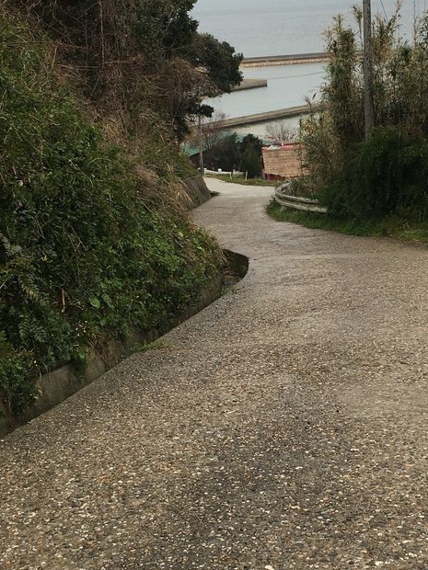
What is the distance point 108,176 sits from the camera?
7178mm

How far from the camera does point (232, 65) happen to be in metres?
36.8

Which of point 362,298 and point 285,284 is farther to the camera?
point 285,284

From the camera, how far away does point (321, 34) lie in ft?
66.6

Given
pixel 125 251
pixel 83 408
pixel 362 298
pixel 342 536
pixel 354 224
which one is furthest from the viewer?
pixel 354 224

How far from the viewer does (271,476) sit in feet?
14.6

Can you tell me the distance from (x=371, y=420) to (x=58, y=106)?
389 centimetres

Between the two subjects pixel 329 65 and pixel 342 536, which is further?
pixel 329 65

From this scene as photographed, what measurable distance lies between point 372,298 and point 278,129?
69762mm

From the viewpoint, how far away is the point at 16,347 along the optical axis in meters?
5.57

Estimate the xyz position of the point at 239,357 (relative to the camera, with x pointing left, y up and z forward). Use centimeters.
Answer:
(-23, -61, 699)

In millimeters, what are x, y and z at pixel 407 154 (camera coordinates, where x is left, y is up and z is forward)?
(-3906, 2635, 16054)

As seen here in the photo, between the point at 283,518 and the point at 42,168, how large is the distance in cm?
341

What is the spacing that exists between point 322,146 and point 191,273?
12982 millimetres

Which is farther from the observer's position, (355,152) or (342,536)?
(355,152)

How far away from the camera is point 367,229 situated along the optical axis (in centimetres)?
1667

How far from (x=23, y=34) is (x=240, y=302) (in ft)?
12.5

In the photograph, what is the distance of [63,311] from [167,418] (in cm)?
131

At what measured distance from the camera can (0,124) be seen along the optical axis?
19.6 feet

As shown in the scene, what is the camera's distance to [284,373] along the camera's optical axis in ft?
21.0

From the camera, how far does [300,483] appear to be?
14.2 ft

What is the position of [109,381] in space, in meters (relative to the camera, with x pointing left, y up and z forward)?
(0.80, -0.73, 6.44)

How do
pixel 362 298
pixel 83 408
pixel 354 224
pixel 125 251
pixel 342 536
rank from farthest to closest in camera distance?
pixel 354 224 → pixel 362 298 → pixel 125 251 → pixel 83 408 → pixel 342 536
